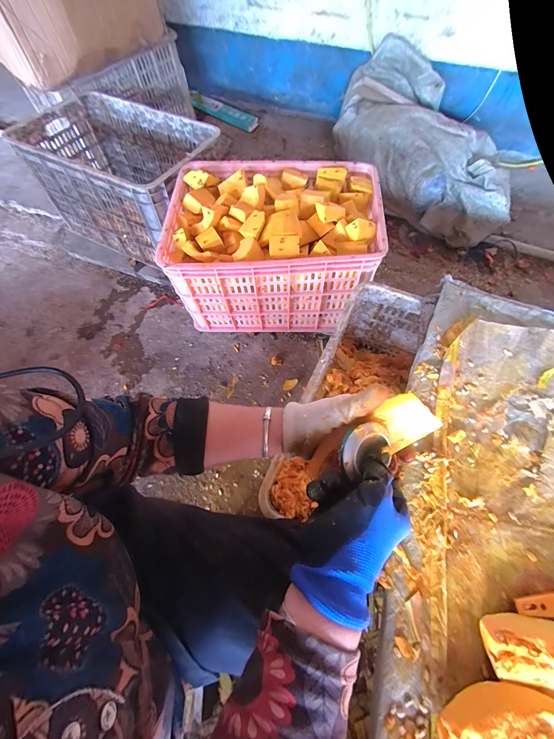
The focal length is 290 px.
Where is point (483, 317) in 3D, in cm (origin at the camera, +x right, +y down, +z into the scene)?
(40.5, -10.2, 57.0)

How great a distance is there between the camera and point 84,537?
23.0 centimetres

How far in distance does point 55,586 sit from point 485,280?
127.5 centimetres

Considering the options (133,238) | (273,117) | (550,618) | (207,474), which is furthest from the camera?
(273,117)

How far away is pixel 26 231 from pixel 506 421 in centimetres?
163.7

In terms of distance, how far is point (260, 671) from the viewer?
21.0cm

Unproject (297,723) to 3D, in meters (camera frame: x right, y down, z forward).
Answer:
(0.013, 0.226, 0.186)

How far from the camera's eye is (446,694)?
1.175ft

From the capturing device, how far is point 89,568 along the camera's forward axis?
0.691 feet

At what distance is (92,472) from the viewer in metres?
0.267

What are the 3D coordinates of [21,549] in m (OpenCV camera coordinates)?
(-0.166, 0.117, 0.189)

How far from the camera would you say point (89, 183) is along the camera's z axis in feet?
2.631

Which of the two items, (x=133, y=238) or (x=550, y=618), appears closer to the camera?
(x=550, y=618)

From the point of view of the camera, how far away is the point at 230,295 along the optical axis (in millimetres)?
733

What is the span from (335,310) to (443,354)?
323 mm

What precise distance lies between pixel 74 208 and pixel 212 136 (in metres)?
0.513

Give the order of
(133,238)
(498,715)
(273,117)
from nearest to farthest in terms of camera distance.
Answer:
1. (498,715)
2. (133,238)
3. (273,117)

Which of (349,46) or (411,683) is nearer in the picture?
(411,683)

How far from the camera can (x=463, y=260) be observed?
40.98 inches

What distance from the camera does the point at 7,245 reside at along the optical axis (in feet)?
3.662

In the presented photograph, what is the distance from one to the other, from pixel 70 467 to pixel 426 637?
0.483 metres

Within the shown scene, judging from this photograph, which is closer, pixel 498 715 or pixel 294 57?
pixel 498 715

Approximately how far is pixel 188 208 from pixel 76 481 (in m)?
0.702
